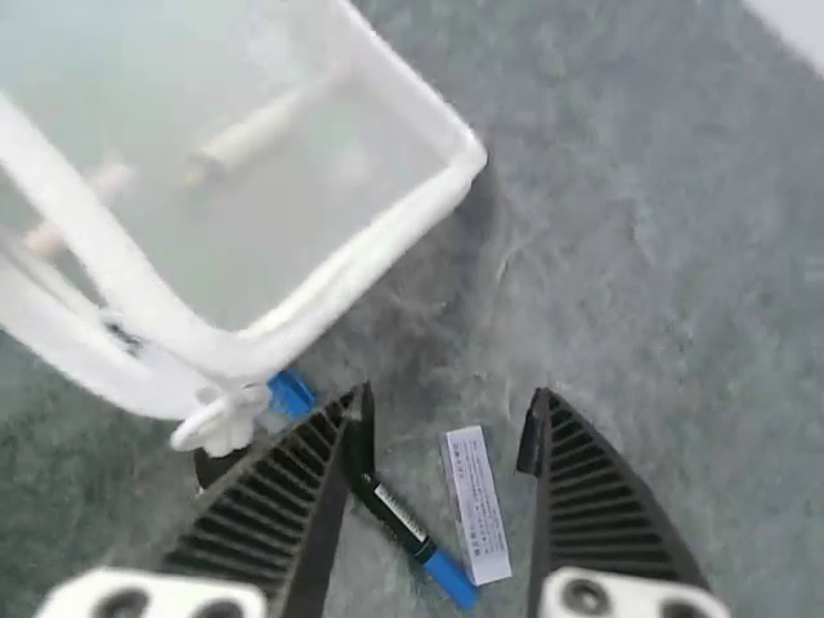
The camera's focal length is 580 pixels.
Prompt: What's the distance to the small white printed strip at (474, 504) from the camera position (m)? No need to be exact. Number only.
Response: 0.25

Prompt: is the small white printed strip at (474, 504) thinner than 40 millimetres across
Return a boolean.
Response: True

